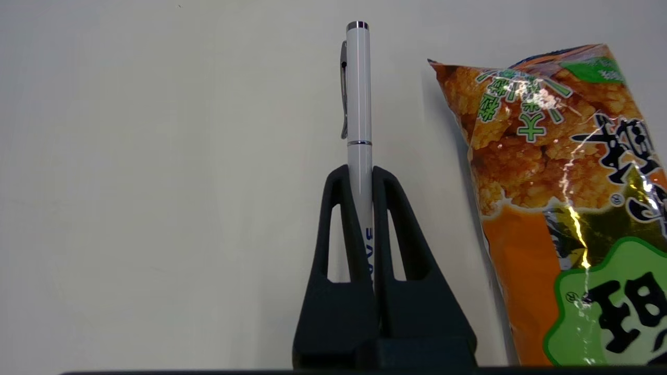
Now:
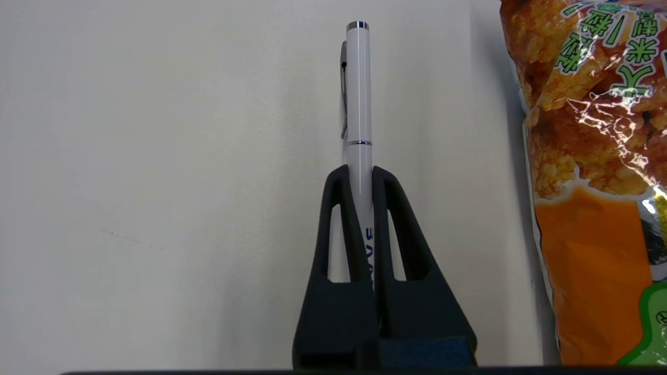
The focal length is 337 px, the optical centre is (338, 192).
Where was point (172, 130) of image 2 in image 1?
[197, 187]
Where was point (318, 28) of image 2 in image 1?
[304, 100]
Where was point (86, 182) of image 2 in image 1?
[135, 231]
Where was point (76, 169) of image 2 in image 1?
[127, 222]
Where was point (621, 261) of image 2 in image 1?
[539, 257]
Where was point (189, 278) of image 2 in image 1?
[216, 300]
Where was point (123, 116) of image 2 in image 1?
[160, 179]
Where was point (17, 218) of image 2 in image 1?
[86, 263]
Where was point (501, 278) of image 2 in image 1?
[464, 283]
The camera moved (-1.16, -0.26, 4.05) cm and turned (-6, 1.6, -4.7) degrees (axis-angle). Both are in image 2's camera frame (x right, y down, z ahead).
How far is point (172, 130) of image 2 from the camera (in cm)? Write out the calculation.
Match in image 1: (197, 187)
Lens distortion: small
With the camera's turn undone = (197, 187) rotated by (6, -1.6, 4.7) degrees = (187, 139)
Disparity in x = 187 - 172 = 15 px
Pixels from centre = 187 - 338 = -151 px
Depth = (focal length · move right - pixels from centre · move ahead) / disparity = (337 · (-1.16) - (-151) · 4.05) / 15 = (-390.92 - (-611.55)) / 15 = 220.63 / 15 = 14.7 cm
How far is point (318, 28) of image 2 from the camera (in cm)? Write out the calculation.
Match in image 1: (304, 100)
Lens distortion: small
With the camera's turn undone = (304, 100) rotated by (6, -1.6, 4.7) degrees = (303, 57)
Disparity in y = 57 - 28 = 29 px
Pixels from centre = 57 - 192 = -135 px
Depth = (focal length · move down - pixels from centre · move ahead) / disparity = (337 · (-0.26) - (-135) · 4.05) / 29 = (-87.62 - (-546.75)) / 29 = 459.13 / 29 = 15.8 cm
